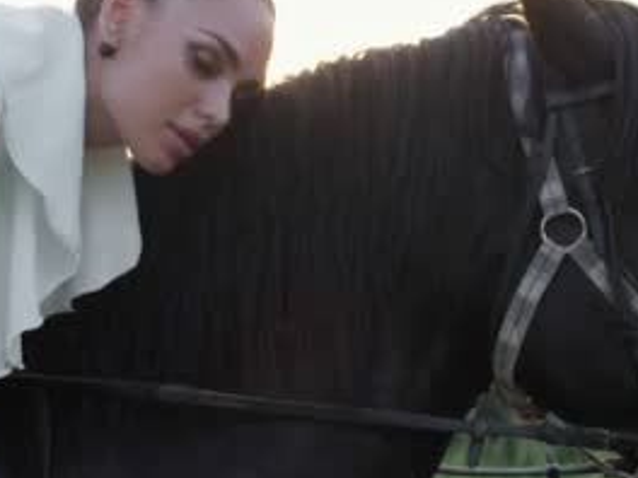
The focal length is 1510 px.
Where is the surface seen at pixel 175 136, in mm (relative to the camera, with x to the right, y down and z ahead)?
(-230, -165, 2417)

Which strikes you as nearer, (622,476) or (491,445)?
(622,476)

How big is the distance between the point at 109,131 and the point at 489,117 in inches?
24.6

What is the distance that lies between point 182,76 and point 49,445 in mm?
635

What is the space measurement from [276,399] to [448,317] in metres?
0.31

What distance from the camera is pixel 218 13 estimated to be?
7.96 ft

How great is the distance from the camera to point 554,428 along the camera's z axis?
2.47 metres

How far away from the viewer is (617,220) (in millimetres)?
2365

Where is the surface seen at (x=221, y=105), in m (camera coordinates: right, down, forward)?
(-0.16, -0.21, 2.41)

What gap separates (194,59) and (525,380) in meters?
0.74

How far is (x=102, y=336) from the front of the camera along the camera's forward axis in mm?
2545

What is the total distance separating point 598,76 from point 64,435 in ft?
3.46

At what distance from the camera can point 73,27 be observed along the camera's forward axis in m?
2.47

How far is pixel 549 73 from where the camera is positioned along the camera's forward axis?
7.98 ft

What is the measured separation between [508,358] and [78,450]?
722mm

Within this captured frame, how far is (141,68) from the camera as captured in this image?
7.94ft

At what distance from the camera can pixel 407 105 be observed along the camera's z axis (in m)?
2.52

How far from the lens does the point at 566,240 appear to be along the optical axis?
2350 mm

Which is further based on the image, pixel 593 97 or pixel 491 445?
pixel 491 445

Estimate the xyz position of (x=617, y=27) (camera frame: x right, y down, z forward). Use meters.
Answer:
(0.48, -0.34, 2.43)

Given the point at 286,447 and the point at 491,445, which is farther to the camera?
the point at 491,445
